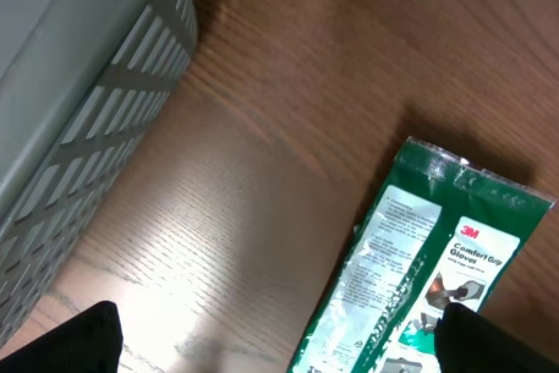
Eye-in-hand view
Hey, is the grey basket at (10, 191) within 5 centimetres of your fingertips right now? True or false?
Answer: False
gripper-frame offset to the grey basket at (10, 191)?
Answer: Left by 7.6 centimetres, then up by 2.0 centimetres, then forward by 3.0 centimetres
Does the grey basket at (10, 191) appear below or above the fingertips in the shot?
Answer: Above
